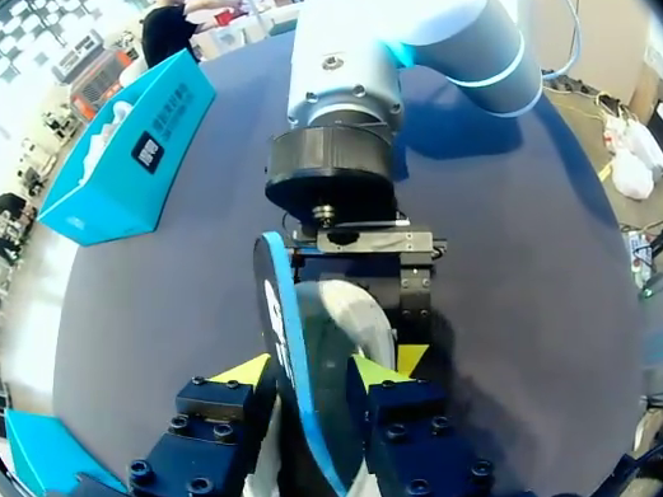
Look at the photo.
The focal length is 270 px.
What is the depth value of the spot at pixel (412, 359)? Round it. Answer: Depth: 6 inches.
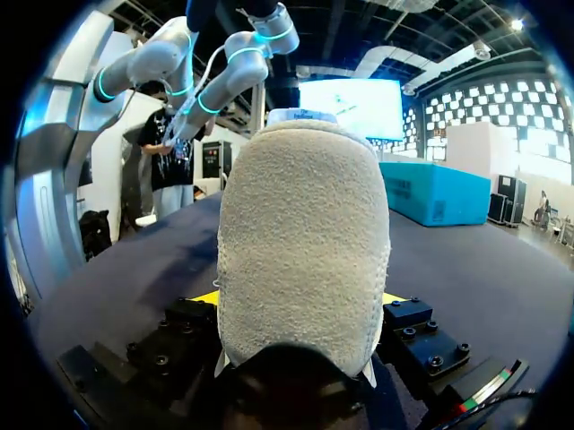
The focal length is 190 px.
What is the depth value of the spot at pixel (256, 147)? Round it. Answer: Depth: 3 inches.
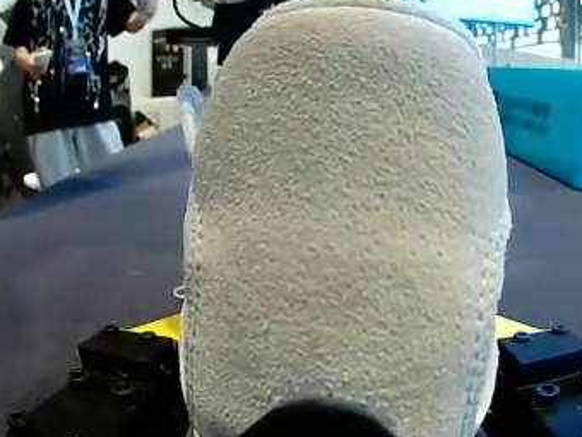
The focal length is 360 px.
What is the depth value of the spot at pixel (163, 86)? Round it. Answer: Depth: 168 inches.
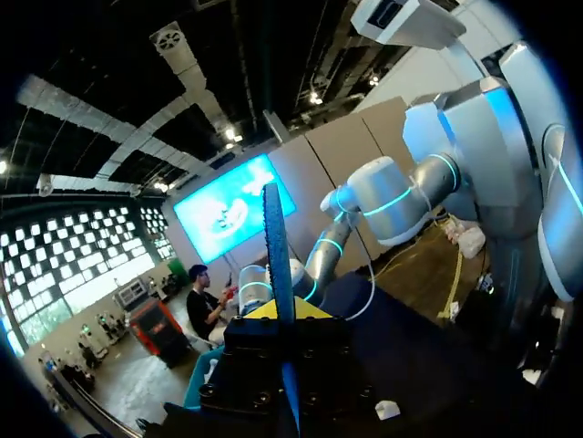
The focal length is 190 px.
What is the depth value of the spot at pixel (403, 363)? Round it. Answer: Depth: 15 inches.
